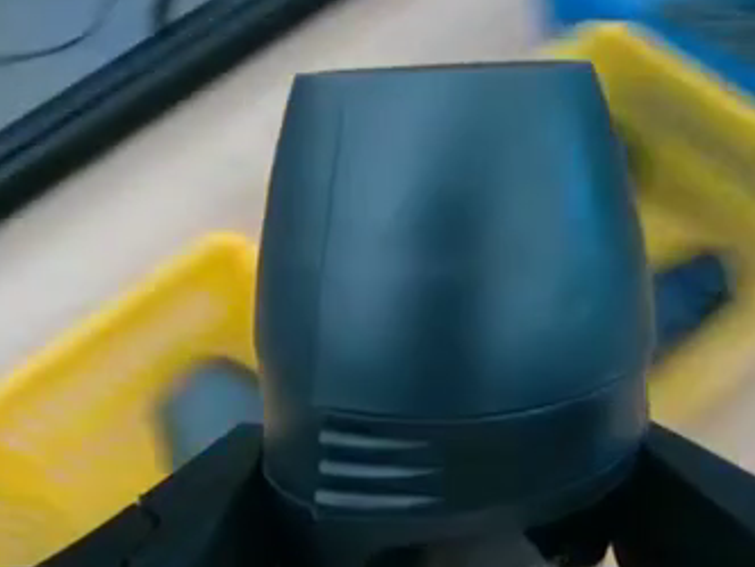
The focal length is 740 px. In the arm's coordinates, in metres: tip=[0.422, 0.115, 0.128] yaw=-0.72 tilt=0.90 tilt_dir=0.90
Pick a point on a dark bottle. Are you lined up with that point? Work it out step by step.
Dark bottle: pixel (455, 324)
Spot straight below the gripper: (447, 438)
Gap right in the image ≈ 0.000 m
Gap up in the image ≈ -0.005 m (as if seen from straight overhead; perspective puts the point's pixel above the landing spot)
Image right, in the arm's axes = (cos(yaw), sin(yaw)) = (cos(-0.72), sin(-0.72)) = (0.752, -0.659)
Image up, in the arm's axes = (-sin(yaw), cos(yaw)) = (0.659, 0.752)
Move = gap right × image right + gap up × image up = 0.000 × (0.752, -0.659) + (-0.005) × (0.659, 0.752) = (-0.003, -0.004) m
New position = tip + move = (0.422, 0.115) + (-0.003, -0.004) = (0.419, 0.111) m
Length of the move = √((-0.003)² + (-0.004)²) = 0.005 m
Lined up (within 0.02 m)? 0.005 < 0.02, so yes
